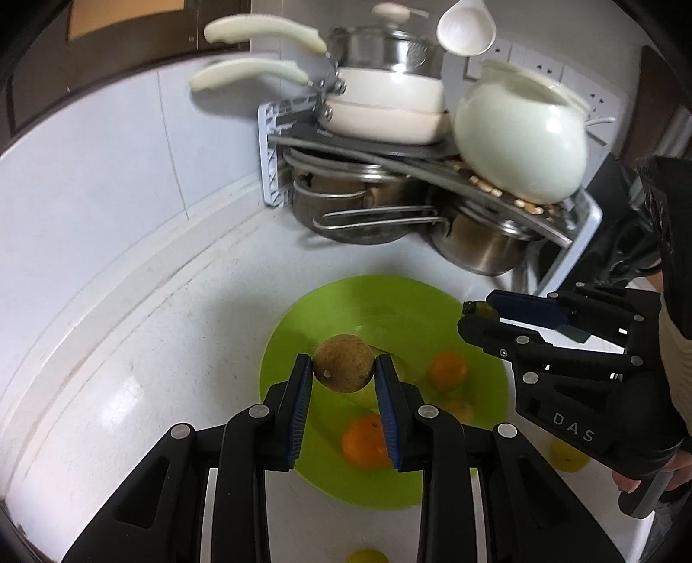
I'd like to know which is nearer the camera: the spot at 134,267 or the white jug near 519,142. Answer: The white jug near 519,142 is nearer the lens.
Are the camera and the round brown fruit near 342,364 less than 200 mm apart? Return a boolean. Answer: True
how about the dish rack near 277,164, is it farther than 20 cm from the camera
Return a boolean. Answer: True
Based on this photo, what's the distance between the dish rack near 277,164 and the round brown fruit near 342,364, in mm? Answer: It's about 318 mm.
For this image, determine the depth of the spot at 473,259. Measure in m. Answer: Close to 0.311 m.
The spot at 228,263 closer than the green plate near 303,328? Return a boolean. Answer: False
